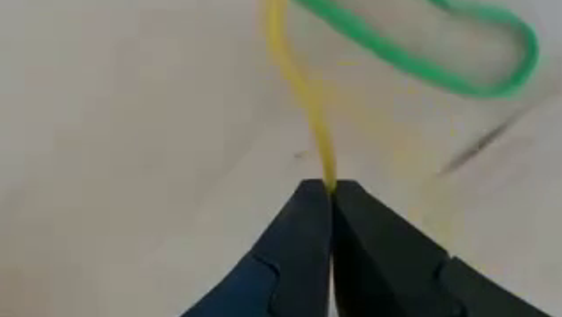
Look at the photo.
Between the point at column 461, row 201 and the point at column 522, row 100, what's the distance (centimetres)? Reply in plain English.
The estimated distance from the point at column 522, row 100 to the point at column 461, row 201 is 3.4 cm.
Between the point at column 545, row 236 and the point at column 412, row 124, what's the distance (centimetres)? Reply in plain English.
The estimated distance from the point at column 412, row 124 to the point at column 545, row 236 is 5.2 cm.
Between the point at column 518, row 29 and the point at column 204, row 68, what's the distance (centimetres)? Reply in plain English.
The estimated distance from the point at column 204, row 68 to the point at column 518, row 29 is 8.9 cm.
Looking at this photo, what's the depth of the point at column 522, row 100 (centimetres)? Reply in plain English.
The point at column 522, row 100 sits 16.3 cm from the camera.
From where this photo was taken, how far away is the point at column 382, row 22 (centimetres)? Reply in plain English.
The point at column 382, row 22 is at a depth of 16.0 cm.
